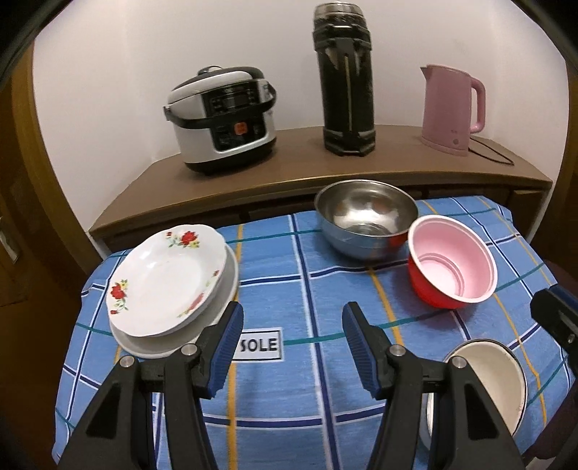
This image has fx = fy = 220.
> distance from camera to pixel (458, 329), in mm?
172 mm, roughly.
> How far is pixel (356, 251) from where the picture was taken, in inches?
Around 9 in.
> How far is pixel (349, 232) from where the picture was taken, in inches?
8 in from the camera.
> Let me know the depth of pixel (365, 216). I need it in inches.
Roughly 11 in.
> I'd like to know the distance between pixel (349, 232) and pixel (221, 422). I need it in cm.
Approximately 22 cm.
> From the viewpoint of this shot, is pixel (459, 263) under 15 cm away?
No.
